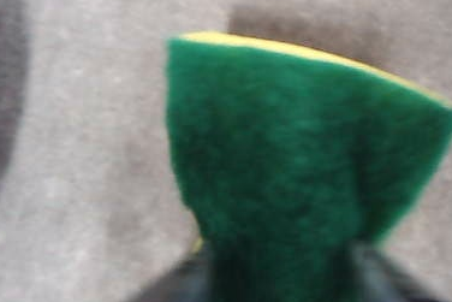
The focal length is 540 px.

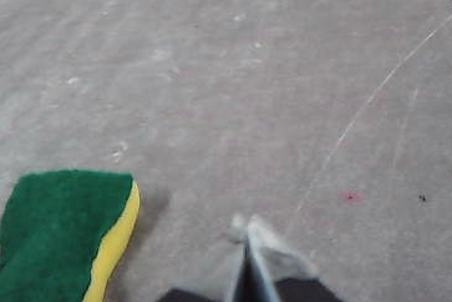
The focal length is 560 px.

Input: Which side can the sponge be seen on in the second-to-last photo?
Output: right
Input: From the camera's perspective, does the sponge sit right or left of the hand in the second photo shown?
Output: left
